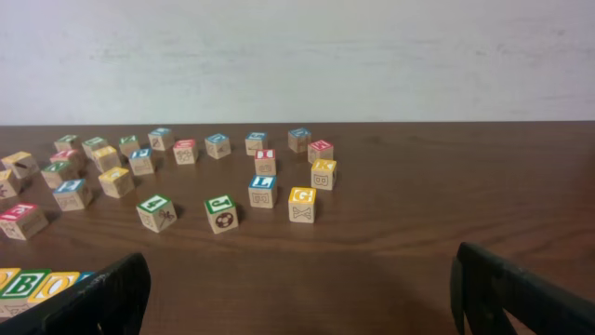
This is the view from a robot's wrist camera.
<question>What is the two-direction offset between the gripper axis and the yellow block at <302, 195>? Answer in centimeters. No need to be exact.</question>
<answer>Right by 1 cm; down by 11 cm.</answer>
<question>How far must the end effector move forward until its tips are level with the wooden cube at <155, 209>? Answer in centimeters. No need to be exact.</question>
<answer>22 cm.</answer>
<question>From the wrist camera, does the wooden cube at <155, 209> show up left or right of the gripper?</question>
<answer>Left.</answer>
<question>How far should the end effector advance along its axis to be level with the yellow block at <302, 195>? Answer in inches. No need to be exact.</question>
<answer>9 in.</answer>
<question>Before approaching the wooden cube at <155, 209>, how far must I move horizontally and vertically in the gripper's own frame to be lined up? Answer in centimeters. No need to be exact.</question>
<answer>Left by 16 cm; down by 12 cm.</answer>
